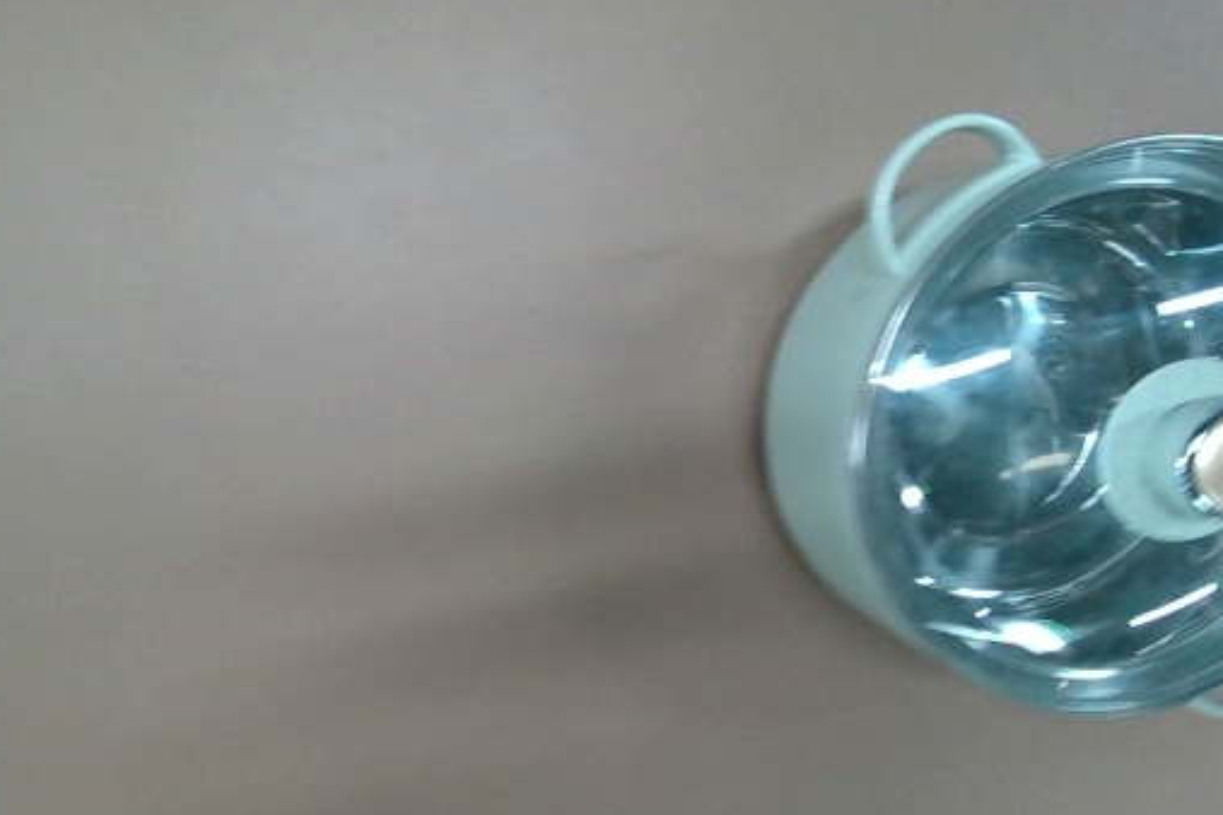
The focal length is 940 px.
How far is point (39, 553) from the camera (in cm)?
50.5
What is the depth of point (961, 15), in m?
0.476
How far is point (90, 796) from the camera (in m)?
0.532
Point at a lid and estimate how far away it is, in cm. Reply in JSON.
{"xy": [1069, 444], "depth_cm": 43.5}
